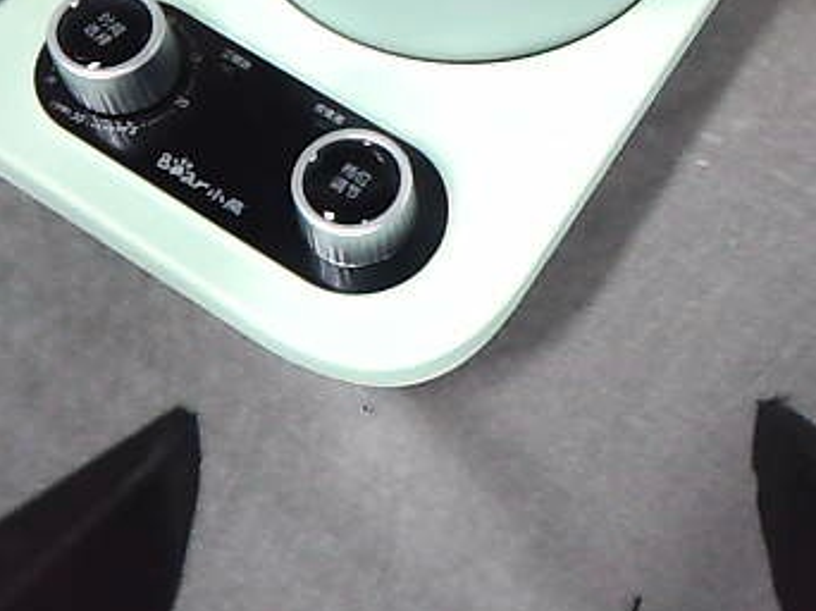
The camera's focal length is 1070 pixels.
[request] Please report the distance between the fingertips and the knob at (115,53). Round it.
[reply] approx 21 centimetres
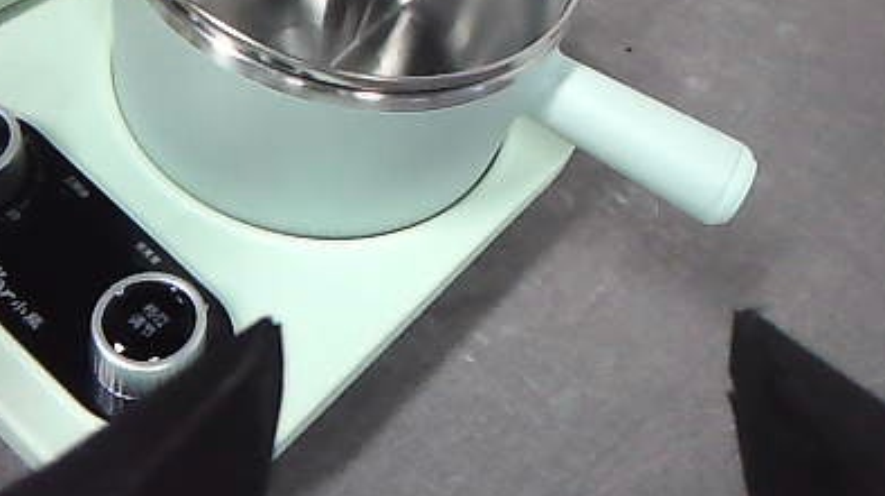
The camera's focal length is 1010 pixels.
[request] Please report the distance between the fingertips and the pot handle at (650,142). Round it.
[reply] approx 23 centimetres
